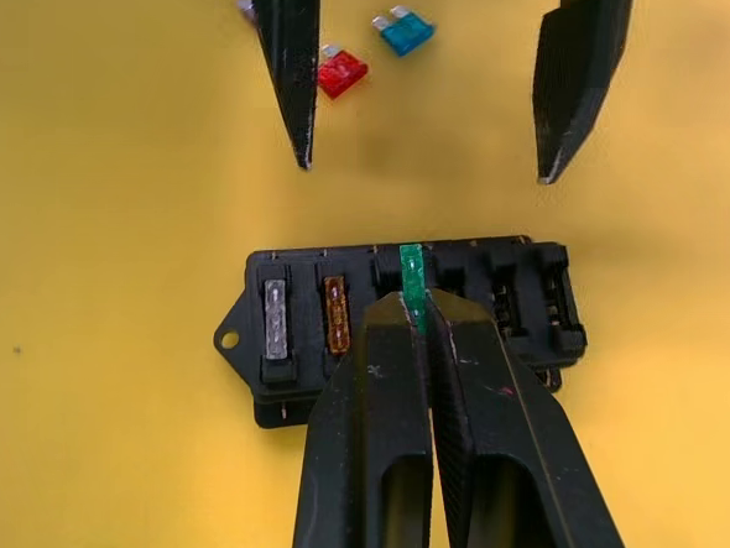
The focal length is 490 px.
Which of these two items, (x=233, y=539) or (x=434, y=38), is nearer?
(x=233, y=539)

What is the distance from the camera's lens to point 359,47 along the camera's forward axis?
178mm

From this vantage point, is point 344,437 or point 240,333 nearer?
point 344,437

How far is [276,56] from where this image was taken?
10.8cm

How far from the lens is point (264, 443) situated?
138 mm

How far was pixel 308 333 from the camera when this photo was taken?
12.8 centimetres

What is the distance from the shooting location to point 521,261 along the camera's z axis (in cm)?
14.0

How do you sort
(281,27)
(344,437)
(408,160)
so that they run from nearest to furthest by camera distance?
1. (344,437)
2. (281,27)
3. (408,160)

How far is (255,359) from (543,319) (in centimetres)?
8.0

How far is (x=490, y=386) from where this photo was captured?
0.066 m

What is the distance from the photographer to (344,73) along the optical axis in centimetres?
16.9

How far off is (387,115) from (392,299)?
100mm

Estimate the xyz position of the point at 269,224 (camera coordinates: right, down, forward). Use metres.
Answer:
(-0.031, -0.016, 0.156)

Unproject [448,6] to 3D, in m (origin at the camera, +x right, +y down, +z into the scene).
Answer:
(0.033, -0.105, 0.186)

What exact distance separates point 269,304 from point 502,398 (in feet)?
0.249

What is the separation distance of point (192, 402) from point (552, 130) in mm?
127

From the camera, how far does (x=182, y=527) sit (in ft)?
0.424

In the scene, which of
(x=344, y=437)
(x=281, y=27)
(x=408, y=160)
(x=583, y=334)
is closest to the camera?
(x=344, y=437)

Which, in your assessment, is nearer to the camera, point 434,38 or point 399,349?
point 399,349

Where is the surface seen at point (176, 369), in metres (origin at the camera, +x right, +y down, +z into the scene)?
(-0.054, 0.027, 0.140)

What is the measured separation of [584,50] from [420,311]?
0.082 meters

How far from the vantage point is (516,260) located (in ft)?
0.453

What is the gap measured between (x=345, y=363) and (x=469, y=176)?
0.374ft
